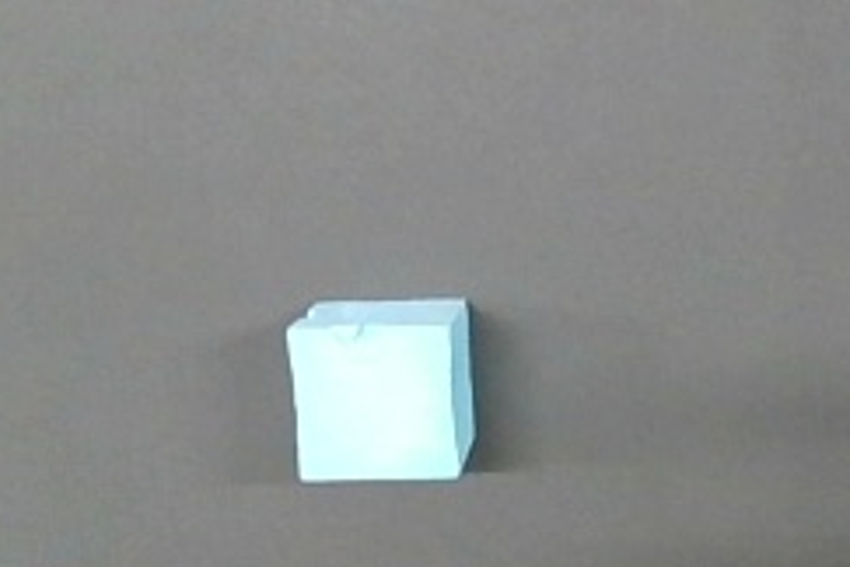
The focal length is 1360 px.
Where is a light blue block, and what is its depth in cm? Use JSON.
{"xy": [383, 372], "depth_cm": 50.5}
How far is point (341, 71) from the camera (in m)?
0.533
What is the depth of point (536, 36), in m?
0.529
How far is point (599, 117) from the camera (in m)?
0.537
